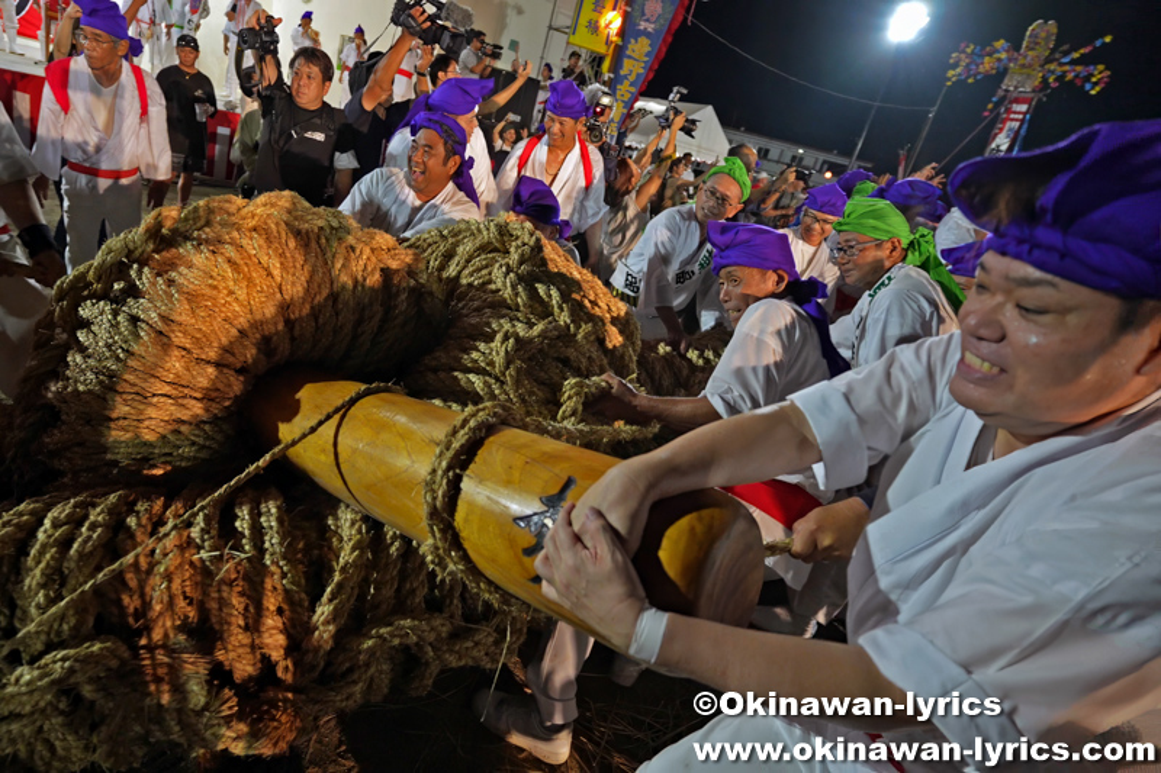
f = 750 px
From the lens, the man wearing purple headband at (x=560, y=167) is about 315cm away.
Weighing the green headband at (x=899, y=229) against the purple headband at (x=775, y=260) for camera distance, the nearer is the purple headband.
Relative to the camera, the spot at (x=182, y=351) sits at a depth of 104cm.
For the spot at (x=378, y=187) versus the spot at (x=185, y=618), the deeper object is the spot at (x=378, y=187).
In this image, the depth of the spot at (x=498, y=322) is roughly 129cm.
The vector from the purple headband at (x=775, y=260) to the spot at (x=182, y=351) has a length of 127cm.
